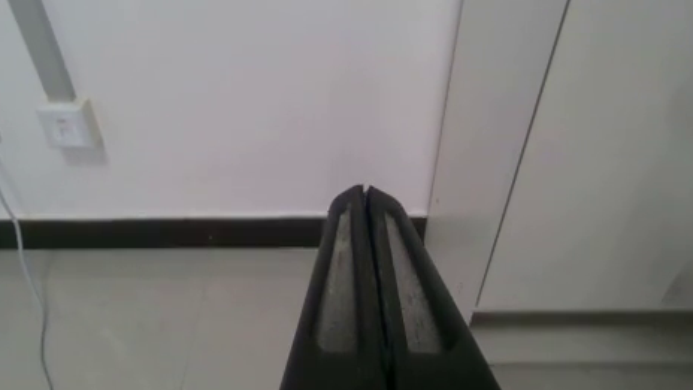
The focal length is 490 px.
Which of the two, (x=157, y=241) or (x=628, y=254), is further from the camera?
(x=157, y=241)

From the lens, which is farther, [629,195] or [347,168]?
[347,168]

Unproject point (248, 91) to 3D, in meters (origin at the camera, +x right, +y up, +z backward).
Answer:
(-0.120, 0.124, -0.589)

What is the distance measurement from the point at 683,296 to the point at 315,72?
1.644 feet

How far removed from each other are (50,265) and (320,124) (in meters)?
0.445

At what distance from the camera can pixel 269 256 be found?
70.7 centimetres

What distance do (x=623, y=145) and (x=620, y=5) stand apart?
12.0 cm

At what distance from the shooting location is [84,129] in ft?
1.896

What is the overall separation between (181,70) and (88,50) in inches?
4.08

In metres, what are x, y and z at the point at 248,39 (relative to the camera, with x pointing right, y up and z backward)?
(-0.112, 0.175, -0.554)

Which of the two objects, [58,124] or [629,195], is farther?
[58,124]

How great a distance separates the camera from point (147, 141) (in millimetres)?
614

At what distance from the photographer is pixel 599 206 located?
44.8 centimetres

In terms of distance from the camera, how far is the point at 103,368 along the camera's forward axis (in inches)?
22.63

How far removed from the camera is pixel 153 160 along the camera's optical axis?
630mm

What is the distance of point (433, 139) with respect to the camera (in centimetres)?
65.0

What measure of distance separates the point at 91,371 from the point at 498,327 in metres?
0.513

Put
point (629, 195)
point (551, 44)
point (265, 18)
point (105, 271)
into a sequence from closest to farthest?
point (551, 44), point (629, 195), point (265, 18), point (105, 271)

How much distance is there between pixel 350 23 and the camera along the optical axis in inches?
21.77

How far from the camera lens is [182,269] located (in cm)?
68.2

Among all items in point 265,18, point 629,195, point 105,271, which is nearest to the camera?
point 629,195

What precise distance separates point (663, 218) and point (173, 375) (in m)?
0.558

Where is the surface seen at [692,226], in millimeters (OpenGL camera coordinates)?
(331, -31, -475)
